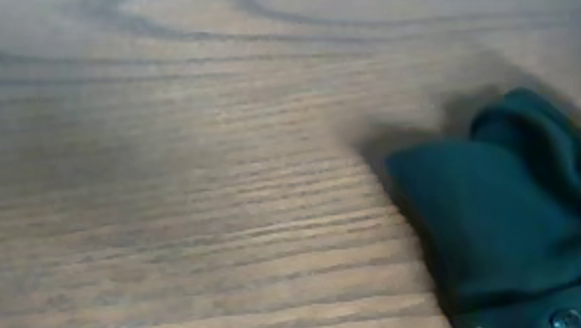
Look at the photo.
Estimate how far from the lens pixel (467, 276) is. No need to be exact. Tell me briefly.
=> Somewhere near 0.36 m.
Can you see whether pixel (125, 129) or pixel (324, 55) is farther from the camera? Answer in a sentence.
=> I'd go with pixel (324, 55).
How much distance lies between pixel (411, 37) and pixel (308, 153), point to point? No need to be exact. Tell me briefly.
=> 0.12 m
